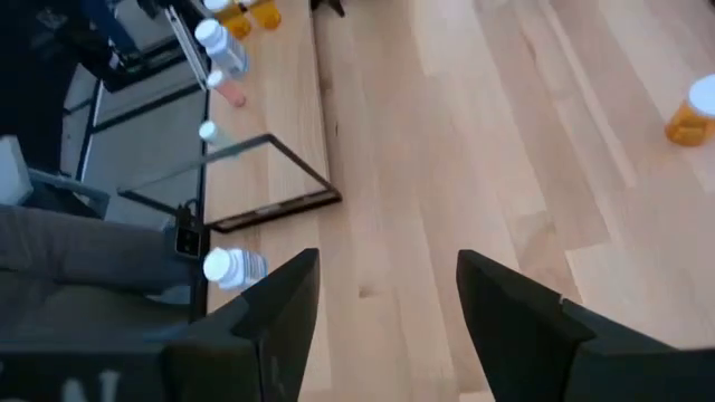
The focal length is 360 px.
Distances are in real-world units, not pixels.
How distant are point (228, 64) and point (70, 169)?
7.844 ft

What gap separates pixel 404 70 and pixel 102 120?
8.442 feet

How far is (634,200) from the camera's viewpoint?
376 millimetres

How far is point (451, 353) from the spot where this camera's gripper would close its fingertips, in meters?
0.33

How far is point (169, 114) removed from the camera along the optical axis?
2.12m

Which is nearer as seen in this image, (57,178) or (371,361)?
(371,361)

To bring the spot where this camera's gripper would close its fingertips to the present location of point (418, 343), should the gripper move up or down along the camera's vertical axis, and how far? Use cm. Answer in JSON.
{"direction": "down", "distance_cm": 14.6}

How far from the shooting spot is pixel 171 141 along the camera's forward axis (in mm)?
2025

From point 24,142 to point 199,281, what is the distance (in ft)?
8.37

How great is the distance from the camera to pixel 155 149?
80.97 inches

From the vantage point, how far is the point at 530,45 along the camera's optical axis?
48.1cm

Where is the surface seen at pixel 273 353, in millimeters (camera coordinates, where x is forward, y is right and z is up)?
(63, -15, -27)

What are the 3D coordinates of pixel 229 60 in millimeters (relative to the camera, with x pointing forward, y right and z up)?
(582, -209, 223)

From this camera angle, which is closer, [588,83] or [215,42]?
[588,83]

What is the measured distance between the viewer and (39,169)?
2227 millimetres

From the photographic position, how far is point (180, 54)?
0.75 meters

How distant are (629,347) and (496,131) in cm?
44.4

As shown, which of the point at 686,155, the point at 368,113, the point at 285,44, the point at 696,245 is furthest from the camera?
the point at 285,44

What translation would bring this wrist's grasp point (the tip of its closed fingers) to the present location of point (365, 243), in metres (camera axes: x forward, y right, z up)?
(0.359, 0.000, -0.041)

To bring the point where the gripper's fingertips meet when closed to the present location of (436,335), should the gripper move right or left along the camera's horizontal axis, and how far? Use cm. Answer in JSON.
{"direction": "right", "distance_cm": 7.7}

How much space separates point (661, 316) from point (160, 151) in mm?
2241

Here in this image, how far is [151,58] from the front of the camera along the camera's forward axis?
0.78 meters

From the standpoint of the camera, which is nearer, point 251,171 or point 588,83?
point 588,83

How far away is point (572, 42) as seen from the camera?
461 millimetres

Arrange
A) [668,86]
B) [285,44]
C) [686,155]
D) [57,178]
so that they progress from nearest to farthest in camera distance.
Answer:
[686,155] → [668,86] → [285,44] → [57,178]

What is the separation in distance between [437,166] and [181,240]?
0.38 metres

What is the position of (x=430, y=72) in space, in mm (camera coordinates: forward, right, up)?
(523, 106, 184)
